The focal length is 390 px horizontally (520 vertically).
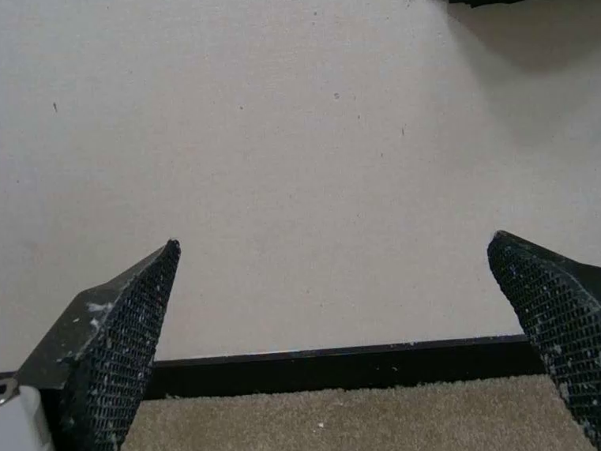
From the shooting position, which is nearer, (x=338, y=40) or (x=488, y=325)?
(x=338, y=40)

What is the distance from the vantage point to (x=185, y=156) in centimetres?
46.9

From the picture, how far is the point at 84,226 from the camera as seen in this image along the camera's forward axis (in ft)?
1.664

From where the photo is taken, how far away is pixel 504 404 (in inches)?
20.76

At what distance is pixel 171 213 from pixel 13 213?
214 millimetres

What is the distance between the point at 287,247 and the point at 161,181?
170mm

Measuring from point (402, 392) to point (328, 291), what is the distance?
0.529 feet

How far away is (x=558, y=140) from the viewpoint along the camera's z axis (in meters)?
0.442

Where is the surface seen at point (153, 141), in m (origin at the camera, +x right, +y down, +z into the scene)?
(-0.177, -0.076, 0.464)

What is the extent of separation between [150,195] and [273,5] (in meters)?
0.234

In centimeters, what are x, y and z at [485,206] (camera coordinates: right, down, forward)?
(23.0, -1.7, 47.5)

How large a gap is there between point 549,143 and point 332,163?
254 mm

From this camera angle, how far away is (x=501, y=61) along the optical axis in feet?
1.359

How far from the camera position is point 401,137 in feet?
1.476

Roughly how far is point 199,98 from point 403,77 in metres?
0.233

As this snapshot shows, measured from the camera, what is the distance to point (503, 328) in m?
0.538

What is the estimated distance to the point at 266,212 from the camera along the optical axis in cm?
49.0

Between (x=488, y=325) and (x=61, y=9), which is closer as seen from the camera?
(x=61, y=9)

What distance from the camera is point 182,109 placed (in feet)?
1.473

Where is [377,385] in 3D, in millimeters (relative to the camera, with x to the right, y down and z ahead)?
(114, 177, 568)
